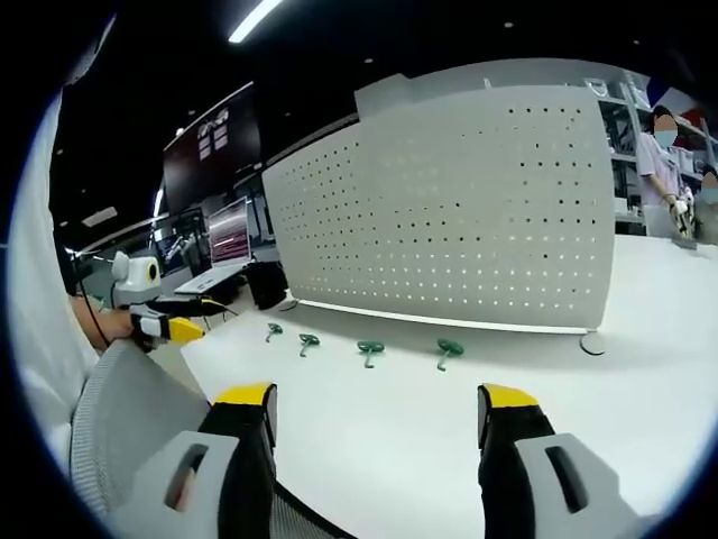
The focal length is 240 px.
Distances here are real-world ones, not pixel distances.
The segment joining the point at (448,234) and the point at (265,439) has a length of 34.2 cm.
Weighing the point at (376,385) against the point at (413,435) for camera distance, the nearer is the point at (413,435).
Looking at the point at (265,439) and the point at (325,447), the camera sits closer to the point at (265,439).
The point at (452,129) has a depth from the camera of 27.7 cm.
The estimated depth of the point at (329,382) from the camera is 31.6 cm.
